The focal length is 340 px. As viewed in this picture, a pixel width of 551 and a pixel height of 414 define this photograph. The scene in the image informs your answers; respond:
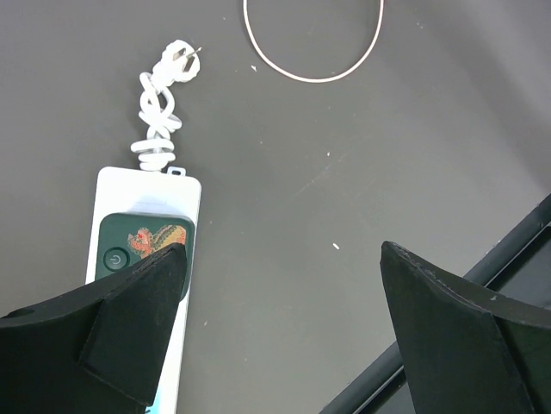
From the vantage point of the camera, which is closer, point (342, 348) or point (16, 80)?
point (16, 80)

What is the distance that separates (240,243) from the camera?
31.1cm

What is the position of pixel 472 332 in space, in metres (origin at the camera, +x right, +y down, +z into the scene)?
(0.043, 0.028, 0.075)

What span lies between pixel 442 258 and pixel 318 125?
19.1 centimetres

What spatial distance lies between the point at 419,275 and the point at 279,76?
261 mm

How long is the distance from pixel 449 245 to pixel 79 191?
36.2 centimetres

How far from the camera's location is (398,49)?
0.341 meters

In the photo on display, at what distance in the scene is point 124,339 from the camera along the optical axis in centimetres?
9.4

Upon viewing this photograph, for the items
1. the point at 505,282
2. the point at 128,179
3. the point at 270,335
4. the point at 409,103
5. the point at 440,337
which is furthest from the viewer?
the point at 505,282

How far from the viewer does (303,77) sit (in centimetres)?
32.2

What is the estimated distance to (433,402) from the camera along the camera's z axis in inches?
3.77

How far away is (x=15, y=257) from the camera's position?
0.275m

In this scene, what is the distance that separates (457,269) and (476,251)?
0.030 metres

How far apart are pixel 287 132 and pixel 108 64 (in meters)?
0.166

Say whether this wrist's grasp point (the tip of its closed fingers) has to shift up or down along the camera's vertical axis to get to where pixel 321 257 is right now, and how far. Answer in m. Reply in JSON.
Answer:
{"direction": "down", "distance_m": 0.029}

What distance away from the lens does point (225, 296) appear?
30.9 centimetres

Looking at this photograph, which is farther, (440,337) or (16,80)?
(16,80)

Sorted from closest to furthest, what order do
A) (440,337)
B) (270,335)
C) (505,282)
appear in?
(440,337) < (270,335) < (505,282)

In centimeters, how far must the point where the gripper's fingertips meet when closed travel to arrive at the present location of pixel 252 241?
16.7

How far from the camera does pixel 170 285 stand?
5.13 inches

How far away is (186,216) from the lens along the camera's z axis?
0.272m

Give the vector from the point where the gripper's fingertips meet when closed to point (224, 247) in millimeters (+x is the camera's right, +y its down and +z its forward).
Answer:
(-52, 17, 159)

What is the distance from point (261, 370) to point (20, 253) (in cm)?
23.3

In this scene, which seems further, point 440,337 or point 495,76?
point 495,76

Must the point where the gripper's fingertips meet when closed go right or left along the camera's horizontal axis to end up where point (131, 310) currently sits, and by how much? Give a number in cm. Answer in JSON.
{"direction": "left", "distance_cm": 4.5}

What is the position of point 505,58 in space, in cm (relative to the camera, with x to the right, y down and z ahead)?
(24.9, -16.5, 36.7)

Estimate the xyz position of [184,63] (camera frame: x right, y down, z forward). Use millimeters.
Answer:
(-80, -121, 282)
